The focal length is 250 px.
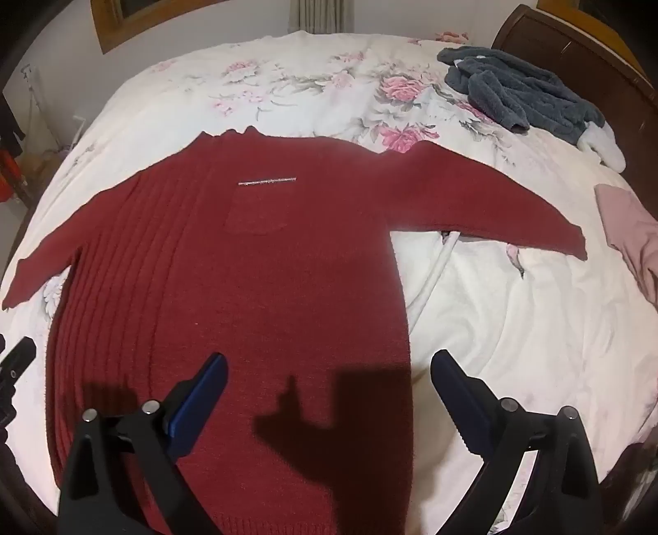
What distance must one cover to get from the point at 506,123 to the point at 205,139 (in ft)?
2.154

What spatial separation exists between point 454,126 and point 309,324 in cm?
45.2

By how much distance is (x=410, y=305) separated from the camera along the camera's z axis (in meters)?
0.234

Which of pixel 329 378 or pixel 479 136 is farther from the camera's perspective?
pixel 479 136

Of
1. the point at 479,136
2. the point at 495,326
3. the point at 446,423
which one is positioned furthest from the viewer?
the point at 479,136

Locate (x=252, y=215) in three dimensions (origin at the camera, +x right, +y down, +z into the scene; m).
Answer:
(-0.093, -0.080, 0.292)

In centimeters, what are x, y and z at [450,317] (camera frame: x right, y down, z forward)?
(12.1, 3.6, 23.1)

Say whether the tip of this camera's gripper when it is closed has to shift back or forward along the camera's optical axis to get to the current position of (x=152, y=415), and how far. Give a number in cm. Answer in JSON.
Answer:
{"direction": "back", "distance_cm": 7.4}

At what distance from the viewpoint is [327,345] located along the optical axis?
0.217 metres

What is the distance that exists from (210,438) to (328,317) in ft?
0.521

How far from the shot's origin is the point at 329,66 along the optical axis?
54.6cm

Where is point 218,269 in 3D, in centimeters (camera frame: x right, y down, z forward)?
(-11.8, -1.3, 25.2)

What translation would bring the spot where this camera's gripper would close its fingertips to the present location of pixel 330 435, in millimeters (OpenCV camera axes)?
(0, 91, 54)

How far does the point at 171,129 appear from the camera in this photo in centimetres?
43.1

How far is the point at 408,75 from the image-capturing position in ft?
1.639

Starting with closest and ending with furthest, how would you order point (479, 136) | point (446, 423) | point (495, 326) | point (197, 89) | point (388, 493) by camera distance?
point (388, 493)
point (446, 423)
point (495, 326)
point (479, 136)
point (197, 89)

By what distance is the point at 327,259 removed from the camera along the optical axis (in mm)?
258

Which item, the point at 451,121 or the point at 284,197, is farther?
the point at 451,121

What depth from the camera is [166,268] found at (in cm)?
25.1

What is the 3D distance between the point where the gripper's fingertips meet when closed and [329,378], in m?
0.088

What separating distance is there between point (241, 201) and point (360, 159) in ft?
0.592

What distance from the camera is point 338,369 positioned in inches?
8.17

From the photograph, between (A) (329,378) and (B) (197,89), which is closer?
(A) (329,378)

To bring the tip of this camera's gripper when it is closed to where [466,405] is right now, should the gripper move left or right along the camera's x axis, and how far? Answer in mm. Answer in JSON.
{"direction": "right", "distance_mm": 46}

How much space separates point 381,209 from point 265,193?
0.150m

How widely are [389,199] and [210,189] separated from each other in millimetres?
249

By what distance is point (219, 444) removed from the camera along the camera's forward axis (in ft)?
0.570
